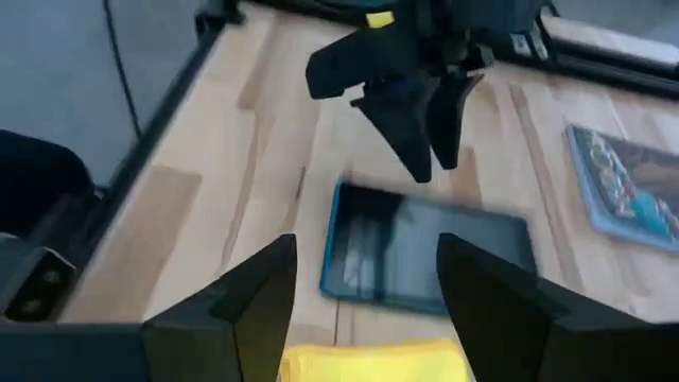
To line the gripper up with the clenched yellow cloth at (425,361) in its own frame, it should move 53 millimetres right and 145 millimetres down.
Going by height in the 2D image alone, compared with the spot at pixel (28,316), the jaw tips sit higher.
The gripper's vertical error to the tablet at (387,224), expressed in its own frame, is 82 millimetres down.
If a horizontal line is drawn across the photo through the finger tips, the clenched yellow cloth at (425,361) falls below it.
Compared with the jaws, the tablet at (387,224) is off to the right.
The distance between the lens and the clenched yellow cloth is 249 millimetres.
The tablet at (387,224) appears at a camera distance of 316 millimetres.
